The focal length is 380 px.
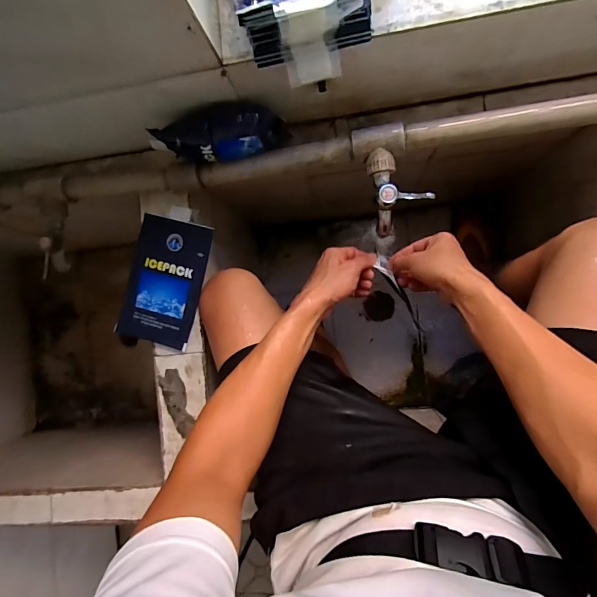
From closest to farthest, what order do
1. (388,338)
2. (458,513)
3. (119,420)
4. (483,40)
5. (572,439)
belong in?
(572,439), (458,513), (483,40), (388,338), (119,420)

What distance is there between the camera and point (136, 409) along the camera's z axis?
1.026 meters

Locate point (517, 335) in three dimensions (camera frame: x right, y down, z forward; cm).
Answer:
(20.9, 3.5, 36.7)

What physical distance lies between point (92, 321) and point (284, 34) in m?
0.898

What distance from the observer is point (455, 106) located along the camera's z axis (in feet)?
1.692

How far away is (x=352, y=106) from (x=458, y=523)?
498 millimetres

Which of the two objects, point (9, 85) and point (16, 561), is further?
point (16, 561)

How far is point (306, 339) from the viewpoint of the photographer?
1.501ft

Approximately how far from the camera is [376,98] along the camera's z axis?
0.503 m

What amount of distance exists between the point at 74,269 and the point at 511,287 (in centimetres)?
102.1

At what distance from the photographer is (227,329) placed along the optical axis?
0.531 meters

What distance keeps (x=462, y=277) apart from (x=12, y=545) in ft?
4.020

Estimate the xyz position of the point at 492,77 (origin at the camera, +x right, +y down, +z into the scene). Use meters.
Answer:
(0.245, -0.278, 0.488)

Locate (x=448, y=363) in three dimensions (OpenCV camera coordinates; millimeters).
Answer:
(348, 152, 892)

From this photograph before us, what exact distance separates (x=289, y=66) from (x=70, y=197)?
14.64 inches

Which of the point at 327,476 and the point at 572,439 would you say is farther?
the point at 327,476

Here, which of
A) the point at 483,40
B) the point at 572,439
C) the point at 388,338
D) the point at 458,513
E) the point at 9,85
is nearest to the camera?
the point at 572,439

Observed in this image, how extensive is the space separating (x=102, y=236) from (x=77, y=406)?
46.6cm

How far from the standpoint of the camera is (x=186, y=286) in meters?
0.589

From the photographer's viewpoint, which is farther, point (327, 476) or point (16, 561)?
point (16, 561)

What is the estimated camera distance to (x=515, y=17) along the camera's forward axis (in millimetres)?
380

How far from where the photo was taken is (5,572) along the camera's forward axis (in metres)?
0.930

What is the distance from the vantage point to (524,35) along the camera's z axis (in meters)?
0.410
